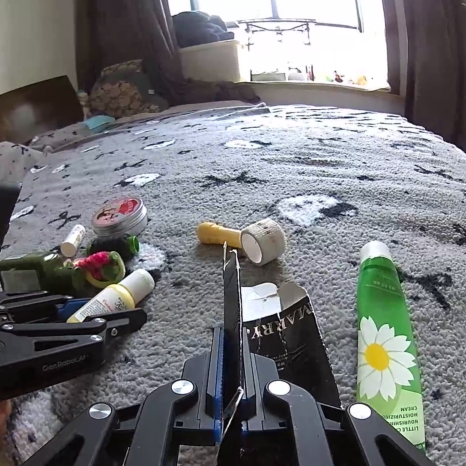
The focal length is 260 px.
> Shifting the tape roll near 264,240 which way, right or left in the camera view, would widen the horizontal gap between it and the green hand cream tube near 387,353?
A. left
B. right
A
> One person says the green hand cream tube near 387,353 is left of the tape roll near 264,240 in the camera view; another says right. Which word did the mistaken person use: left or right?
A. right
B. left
B
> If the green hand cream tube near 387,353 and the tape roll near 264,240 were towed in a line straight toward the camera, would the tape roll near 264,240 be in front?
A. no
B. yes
A
